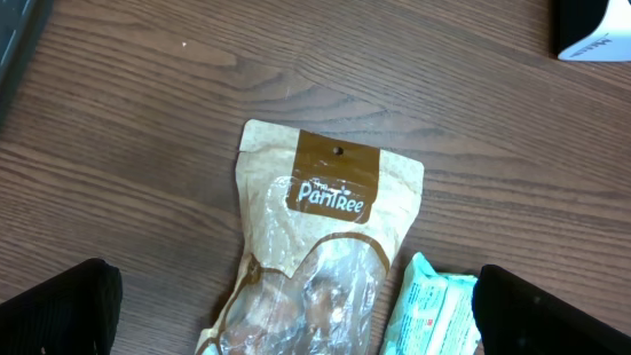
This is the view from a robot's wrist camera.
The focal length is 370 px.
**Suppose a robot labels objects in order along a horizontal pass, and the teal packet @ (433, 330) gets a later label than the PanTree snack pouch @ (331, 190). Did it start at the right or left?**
Left.

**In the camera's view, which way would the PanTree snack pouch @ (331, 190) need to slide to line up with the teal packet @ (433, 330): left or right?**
Right.

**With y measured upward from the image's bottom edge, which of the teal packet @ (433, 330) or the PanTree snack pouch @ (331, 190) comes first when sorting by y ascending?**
The teal packet.

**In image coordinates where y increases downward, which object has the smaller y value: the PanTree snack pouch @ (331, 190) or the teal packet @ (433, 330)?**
The PanTree snack pouch.

